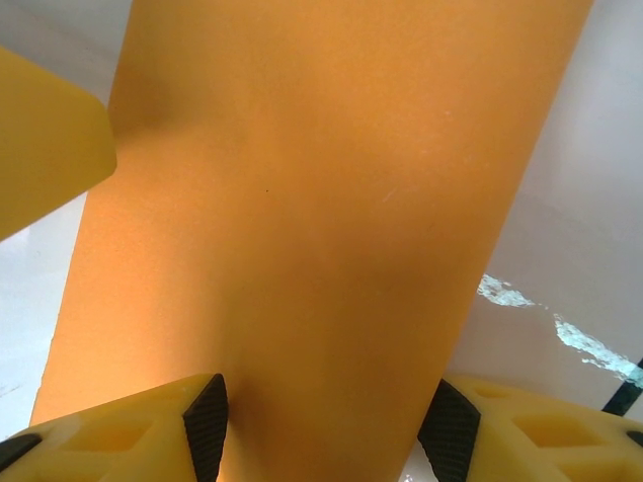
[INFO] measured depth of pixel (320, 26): 83 mm
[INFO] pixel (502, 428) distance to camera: 64 mm
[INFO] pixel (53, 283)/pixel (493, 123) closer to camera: Pixel (493, 123)
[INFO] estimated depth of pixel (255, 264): 92 mm
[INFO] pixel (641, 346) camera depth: 80 mm
